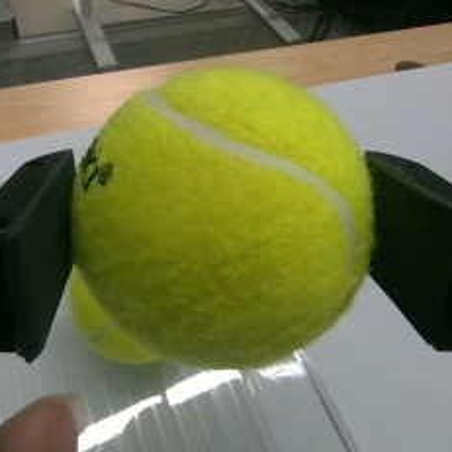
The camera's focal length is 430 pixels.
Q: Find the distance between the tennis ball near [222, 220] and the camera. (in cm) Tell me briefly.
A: The camera sees the tennis ball near [222, 220] at a depth of 8.0 centimetres.
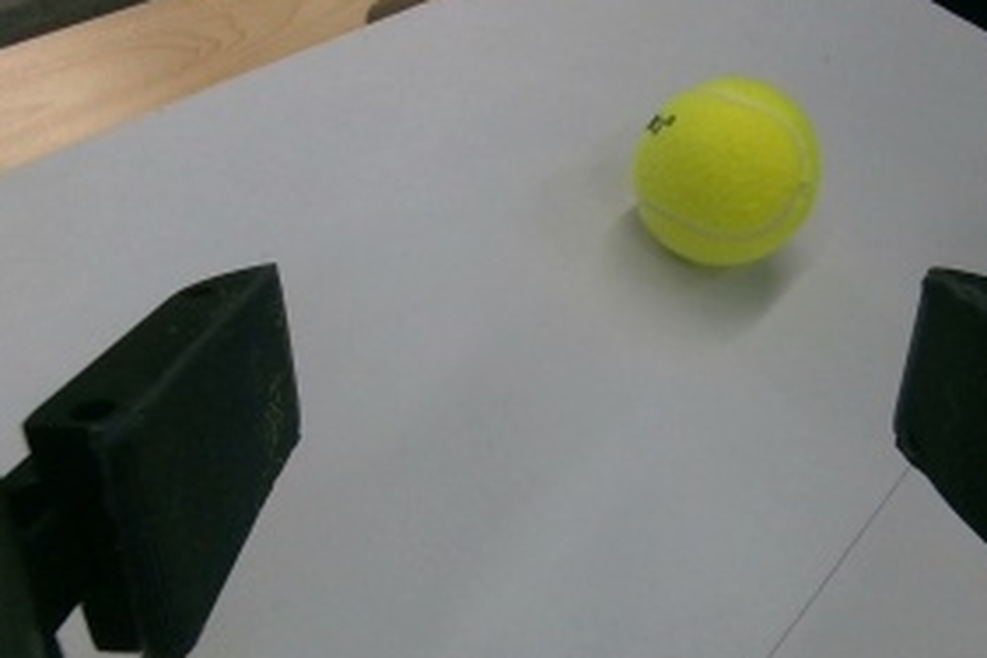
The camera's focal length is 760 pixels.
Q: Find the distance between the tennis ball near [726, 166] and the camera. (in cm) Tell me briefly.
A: The camera sees the tennis ball near [726, 166] at a depth of 25.0 centimetres.
